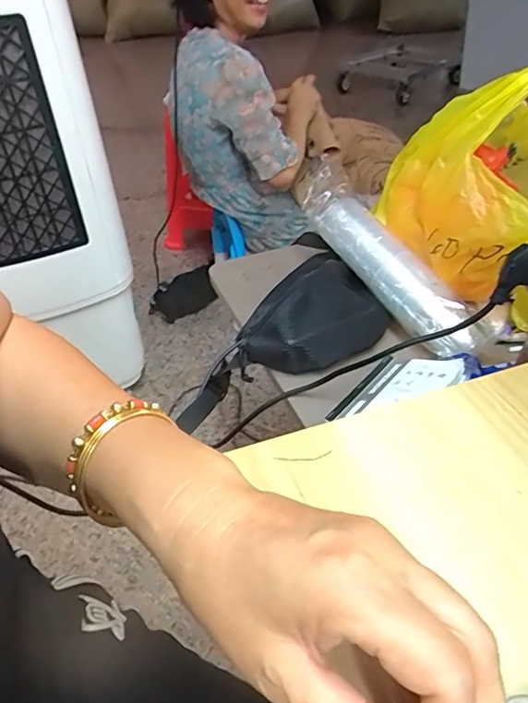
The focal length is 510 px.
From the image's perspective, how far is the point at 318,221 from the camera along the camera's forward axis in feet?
2.286

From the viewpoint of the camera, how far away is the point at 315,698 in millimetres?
169

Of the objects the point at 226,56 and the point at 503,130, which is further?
the point at 226,56

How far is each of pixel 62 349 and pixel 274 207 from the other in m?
1.096

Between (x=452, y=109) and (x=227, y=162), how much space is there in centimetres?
64.2

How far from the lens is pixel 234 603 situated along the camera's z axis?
17.9 cm

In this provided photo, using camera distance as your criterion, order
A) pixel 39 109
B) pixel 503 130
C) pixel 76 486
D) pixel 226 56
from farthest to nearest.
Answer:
pixel 226 56, pixel 39 109, pixel 503 130, pixel 76 486

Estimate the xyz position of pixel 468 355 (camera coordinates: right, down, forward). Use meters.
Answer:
(0.225, 0.005, 0.566)

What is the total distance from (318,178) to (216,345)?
2.677 ft

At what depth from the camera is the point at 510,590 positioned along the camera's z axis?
0.254 meters

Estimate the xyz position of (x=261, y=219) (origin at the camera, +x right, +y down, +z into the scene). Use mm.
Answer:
(-6, -332, 1289)

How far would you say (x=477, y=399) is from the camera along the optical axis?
33.8cm

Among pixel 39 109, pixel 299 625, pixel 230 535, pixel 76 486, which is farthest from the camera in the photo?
pixel 39 109

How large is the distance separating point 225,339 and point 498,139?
953mm

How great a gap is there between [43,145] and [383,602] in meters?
0.924

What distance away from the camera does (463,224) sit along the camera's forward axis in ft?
1.921

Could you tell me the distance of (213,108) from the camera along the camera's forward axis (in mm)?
1087

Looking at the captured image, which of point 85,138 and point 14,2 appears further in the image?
point 85,138

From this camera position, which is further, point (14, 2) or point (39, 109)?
point (39, 109)

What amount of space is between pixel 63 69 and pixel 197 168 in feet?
1.421

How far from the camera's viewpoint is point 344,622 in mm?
160

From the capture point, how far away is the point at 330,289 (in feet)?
2.121

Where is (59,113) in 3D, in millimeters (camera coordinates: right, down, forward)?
(-341, -398, 858)
